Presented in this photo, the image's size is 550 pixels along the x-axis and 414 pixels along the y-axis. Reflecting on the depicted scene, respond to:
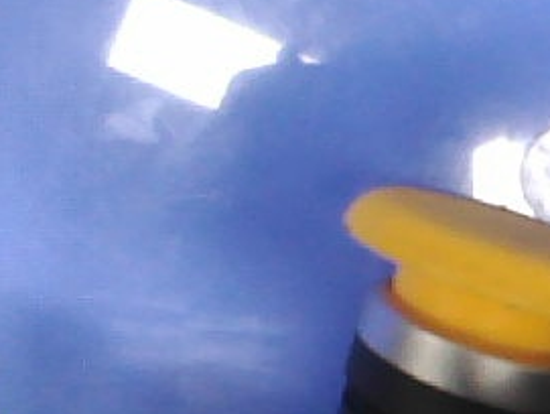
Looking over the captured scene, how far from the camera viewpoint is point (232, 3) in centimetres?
14.6

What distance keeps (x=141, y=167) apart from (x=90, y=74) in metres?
0.016

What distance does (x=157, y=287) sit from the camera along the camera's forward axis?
14.9cm

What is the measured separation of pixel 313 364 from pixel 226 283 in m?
0.017

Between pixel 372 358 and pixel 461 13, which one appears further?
pixel 461 13

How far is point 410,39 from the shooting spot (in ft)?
0.472

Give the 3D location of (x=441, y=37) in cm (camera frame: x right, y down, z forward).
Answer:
(2.4, -2.5, 14.3)

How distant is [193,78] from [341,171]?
26 mm

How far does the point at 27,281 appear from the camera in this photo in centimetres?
15.1

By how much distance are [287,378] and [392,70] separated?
0.157 feet

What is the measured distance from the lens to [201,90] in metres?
0.147

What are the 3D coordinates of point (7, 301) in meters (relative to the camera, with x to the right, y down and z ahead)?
(-0.039, 0.014, 0.151)

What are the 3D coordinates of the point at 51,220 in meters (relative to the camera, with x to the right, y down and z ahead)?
(-0.033, 0.002, 0.150)

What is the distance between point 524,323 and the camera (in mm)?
113

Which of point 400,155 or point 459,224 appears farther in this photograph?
point 400,155

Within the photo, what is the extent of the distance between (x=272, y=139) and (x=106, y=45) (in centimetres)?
2.8

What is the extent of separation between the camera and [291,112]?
0.146 metres

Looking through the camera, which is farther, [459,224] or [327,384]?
[327,384]

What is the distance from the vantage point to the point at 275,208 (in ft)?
0.481

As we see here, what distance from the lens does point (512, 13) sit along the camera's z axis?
142mm
